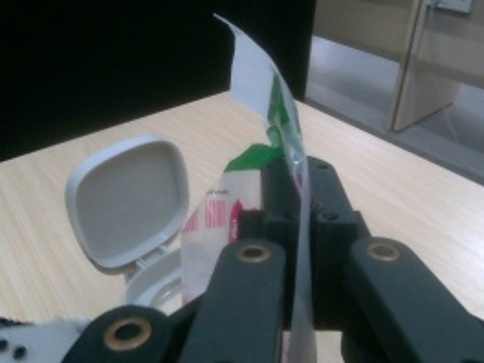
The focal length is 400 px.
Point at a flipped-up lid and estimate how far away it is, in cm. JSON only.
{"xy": [125, 191], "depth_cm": 23.1}
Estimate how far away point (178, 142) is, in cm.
57.5
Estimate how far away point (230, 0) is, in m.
1.089
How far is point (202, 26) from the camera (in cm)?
105.5
